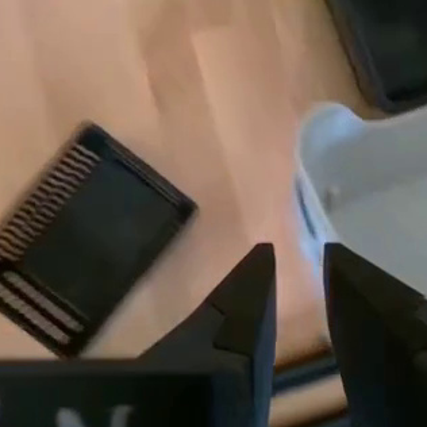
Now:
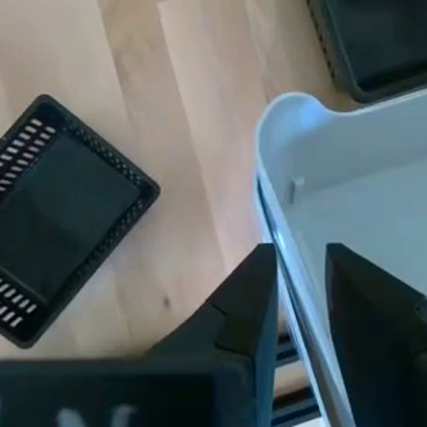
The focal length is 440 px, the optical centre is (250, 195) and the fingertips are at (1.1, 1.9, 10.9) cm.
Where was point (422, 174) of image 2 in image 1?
out of view
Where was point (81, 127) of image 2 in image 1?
[121, 150]
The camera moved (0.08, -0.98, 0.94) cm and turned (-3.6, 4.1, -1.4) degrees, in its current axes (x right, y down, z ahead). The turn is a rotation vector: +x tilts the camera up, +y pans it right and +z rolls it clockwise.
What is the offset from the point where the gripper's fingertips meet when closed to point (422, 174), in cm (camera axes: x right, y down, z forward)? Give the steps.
Same point in image 1: out of view, so can't triangulate
Depth ~ 24.2 cm
Right of the camera = (x - centre x) * depth / focal length = (422 - 250) * 24.2 / 440 = 9.5 cm
Down from the camera = (y - centre y) * depth / focal length = (174 - 195) * 24.2 / 440 = -1.2 cm
Offset = (right, down, depth) - fingertips = (9.5, -1.2, 24.2) - (1.1, 1.9, 10.9) = (8.4, -3.1, 13.3) cm
Would closing now pinch that exact spot? no
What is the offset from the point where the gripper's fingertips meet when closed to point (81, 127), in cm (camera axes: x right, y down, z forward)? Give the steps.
Same point in image 1: (121, 150)
Lens distortion: small, but the parallax is too slight for a reliable depth
Depth ~ 32.4 cm
Right of the camera = (x - centre x) * depth / focal length = (81 - 250) * 32.4 / 440 = -12.4 cm
Down from the camera = (y - centre y) * depth / focal length = (127 - 195) * 32.4 / 440 = -5.0 cm
Offset = (right, down, depth) - fingertips = (-12.4, -5.0, 32.4) - (1.1, 1.9, 10.9) = (-13.5, -6.9, 21.5) cm
Would closing now pinch that exact spot? no
